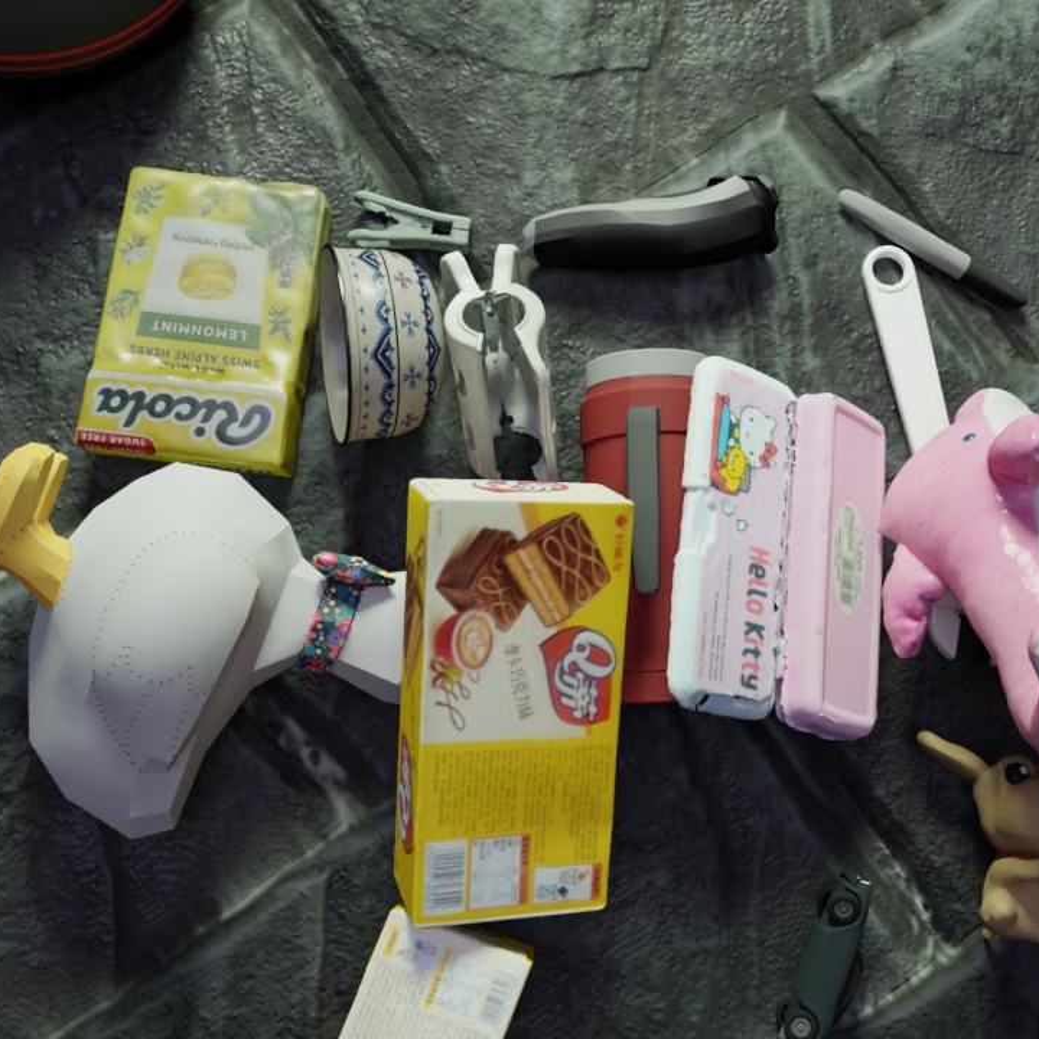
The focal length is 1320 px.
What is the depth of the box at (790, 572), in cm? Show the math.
Edges: (763, 373), (746, 720)
Real size ≈ 19.7 cm
Size in pixels = √((763 − 746)² + (720 − 373)²) = 347 px
Distance = focal length × real size / size in pixels = 1320 × 19.7 / 347 = 74.9 cm
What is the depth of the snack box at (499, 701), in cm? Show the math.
Edges: (521, 479), (502, 920)
Real size ≈ 23.6 cm
Size in pixels = √((521 − 502)² + (920 − 479)²) = 441 px
Distance = focal length × real size / size in pixels = 1320 × 23.6 / 441 = 70.6 cm
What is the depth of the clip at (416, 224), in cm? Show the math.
Edges: (351, 229), (466, 249)
Real size ≈ 7.3 cm
Size in pixels = √((466 − 351)² + (249 − 229)²) = 117 px
Distance = focal length × real size / size in pixels = 1320 × 7.3 / 117 = 82.4 cm
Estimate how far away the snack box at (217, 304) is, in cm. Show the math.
Edges: (227, 177), (182, 462)
Real size ≈ 17.2 cm
Size in pixels = √((227 − 182)² + (462 − 177)²) = 289 px
Distance = focal length × real size / size in pixels = 1320 × 17.2 / 289 = 78.6 cm
